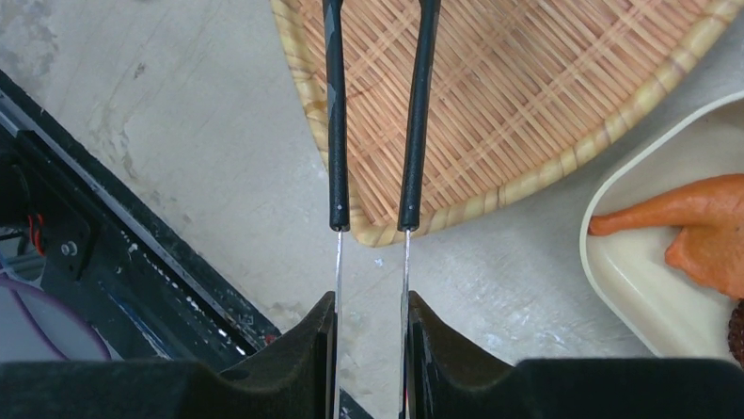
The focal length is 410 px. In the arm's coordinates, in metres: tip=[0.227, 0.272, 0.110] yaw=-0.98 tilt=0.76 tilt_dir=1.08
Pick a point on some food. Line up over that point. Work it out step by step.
Food: pixel (717, 206)
Spot straight below the gripper: (443, 252)
Error right in the image ≈ 0.118 m
Error up in the image ≈ 0.034 m
Image right, in the arm's axes = (cos(yaw), sin(yaw)) = (cos(-0.98), sin(-0.98)) = (0.557, -0.830)
Image up, in the arm's axes = (-sin(yaw), cos(yaw)) = (0.830, 0.557)
Move = error right × image right + error up × image up = 0.118 × (0.557, -0.830) + 0.034 × (0.830, 0.557) = (0.094, -0.079) m
Goal = tip + move = (0.227, 0.272) + (0.094, -0.079) = (0.321, 0.193) m
Length of the move = √(0.094² + (-0.079)²) = 0.123 m
Already lined up (within 0.02 m)? 0.123 ≥ 0.02, so no
